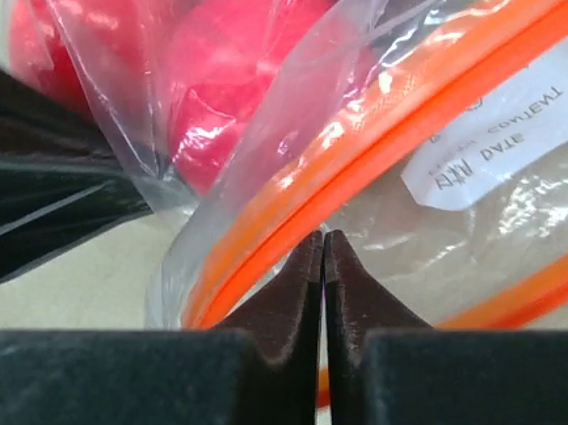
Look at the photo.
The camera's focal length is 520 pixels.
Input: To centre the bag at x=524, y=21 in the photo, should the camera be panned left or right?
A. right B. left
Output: A
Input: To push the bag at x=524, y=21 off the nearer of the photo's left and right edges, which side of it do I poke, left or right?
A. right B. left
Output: B
